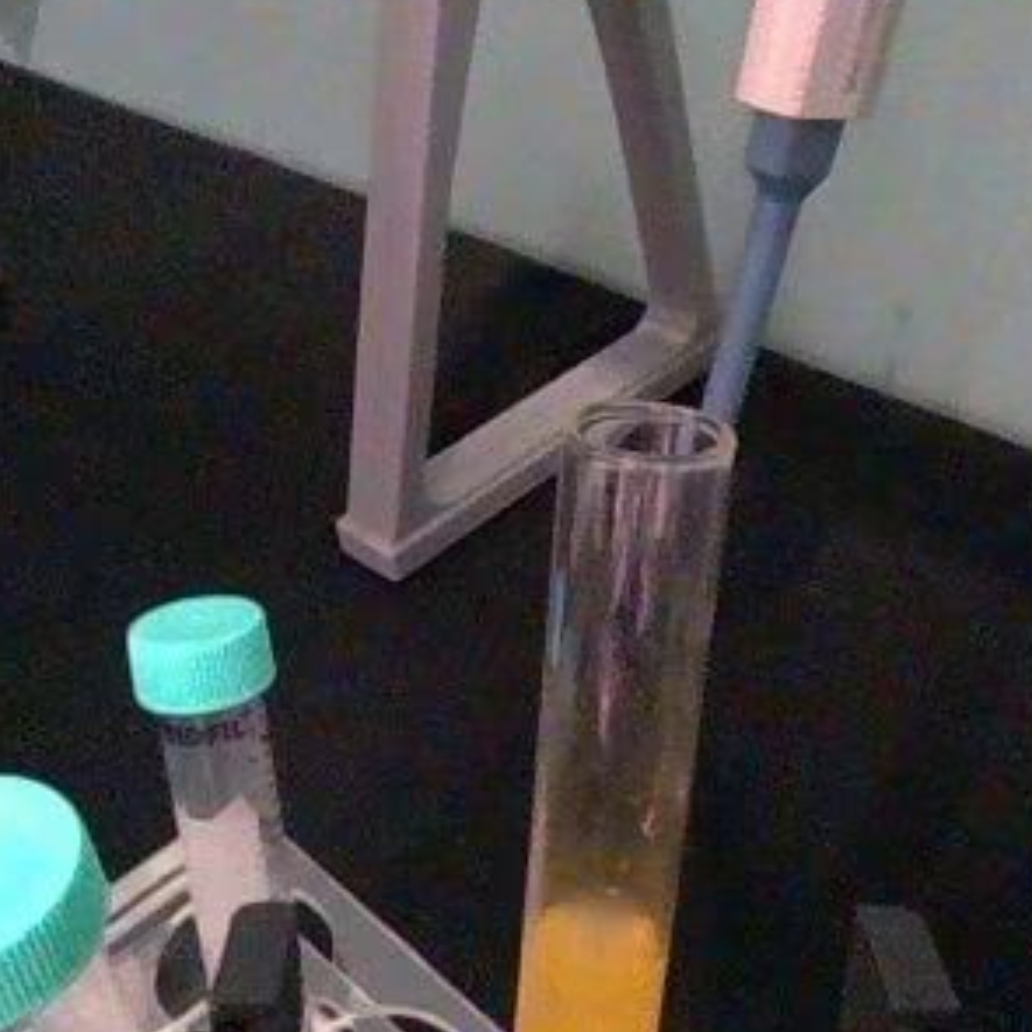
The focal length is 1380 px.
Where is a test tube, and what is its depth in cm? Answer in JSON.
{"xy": [641, 467], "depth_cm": 13.6}
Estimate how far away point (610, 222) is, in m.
0.53
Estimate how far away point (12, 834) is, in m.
0.18
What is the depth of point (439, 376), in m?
0.49
